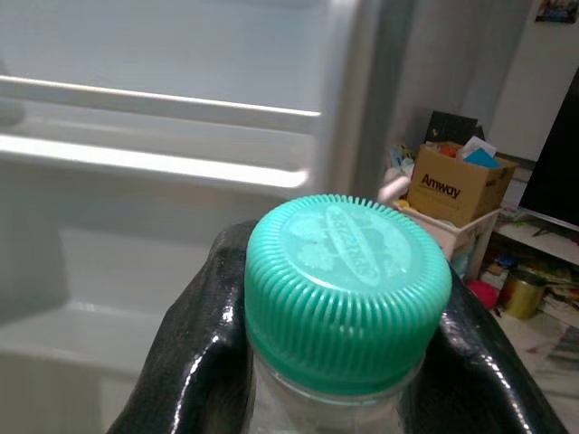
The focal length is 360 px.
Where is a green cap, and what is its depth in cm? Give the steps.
Location: (348, 281)
Edge pixels: (245, 295), (449, 295)
Apparent size = 449 - 245 = 204 px
Real size ≈ 3.5 cm
Distance = focal length × real size / apparent size = 360 × 3.5 / 204 = 6.2 cm
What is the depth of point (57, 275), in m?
0.39
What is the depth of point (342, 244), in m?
0.06
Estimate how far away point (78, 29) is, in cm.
26.8
